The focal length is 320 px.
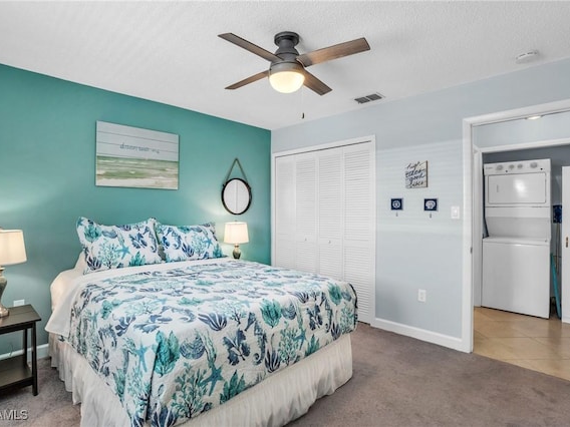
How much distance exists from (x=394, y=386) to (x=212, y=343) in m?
1.55

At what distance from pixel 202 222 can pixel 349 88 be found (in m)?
2.28

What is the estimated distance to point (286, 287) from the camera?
7.31ft

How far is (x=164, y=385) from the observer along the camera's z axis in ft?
4.44

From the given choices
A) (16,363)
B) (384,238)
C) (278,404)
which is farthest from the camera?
(384,238)

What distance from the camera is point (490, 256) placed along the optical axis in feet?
14.1

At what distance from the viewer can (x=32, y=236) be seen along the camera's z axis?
8.97 feet

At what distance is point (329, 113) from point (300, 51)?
5.53ft

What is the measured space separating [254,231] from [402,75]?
2.72 m

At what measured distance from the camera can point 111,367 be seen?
5.29 feet

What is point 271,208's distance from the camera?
4814 millimetres

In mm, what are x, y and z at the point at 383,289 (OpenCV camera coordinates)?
(1096, 842, 3592)

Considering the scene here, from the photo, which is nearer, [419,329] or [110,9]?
[110,9]

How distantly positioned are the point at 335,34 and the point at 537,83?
5.90 feet

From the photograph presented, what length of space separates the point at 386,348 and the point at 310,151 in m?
2.53

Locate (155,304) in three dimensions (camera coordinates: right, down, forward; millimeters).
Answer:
(-729, 509, 1790)

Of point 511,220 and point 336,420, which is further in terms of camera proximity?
point 511,220

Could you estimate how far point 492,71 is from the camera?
2777 mm

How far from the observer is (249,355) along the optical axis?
1705mm

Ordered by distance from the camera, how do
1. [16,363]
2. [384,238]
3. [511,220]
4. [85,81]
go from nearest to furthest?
1. [16,363]
2. [85,81]
3. [384,238]
4. [511,220]

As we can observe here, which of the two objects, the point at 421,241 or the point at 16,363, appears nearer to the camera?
the point at 16,363

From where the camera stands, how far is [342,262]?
3.96 metres

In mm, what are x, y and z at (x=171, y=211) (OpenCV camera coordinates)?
(-1305, -17, 3661)
